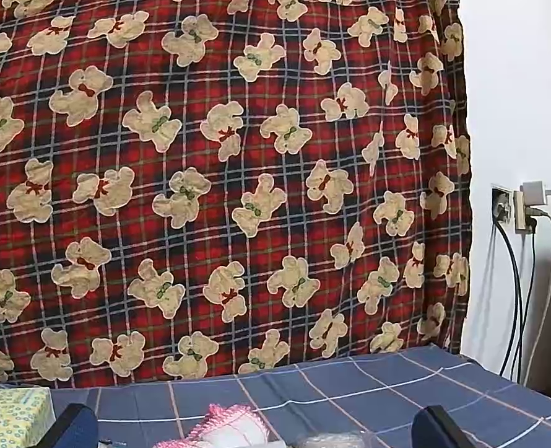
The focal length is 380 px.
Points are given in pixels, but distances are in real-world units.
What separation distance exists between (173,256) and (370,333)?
327 mm

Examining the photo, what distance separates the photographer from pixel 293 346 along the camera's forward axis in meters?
0.53

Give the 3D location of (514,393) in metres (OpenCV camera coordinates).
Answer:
(0.317, 0.200, 0.386)

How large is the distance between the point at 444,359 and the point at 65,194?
0.59 meters

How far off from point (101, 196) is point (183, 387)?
25.6 centimetres

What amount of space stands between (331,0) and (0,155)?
53.6 cm

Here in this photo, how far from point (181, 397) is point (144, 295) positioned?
13.5 cm

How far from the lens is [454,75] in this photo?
60.1 centimetres

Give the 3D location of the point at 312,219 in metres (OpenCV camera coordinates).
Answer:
(0.051, -0.007, 0.532)

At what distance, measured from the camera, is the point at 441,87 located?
595mm

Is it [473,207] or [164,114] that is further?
[473,207]

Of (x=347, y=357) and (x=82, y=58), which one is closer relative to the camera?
(x=82, y=58)

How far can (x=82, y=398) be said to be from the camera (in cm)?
37.0

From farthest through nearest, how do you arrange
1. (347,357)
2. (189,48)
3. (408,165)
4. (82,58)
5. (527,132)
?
1. (527,132)
2. (408,165)
3. (347,357)
4. (189,48)
5. (82,58)

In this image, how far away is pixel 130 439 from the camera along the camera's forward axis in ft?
0.98

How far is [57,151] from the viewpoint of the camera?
0.39 meters

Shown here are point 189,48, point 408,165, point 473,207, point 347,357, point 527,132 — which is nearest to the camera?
point 189,48

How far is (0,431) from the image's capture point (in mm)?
193

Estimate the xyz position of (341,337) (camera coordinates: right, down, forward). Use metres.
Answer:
(0.102, 0.170, 0.556)

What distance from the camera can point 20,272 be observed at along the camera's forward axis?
37.6 centimetres

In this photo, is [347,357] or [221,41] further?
[347,357]

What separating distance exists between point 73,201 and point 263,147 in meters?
0.26

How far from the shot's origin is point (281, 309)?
0.52m
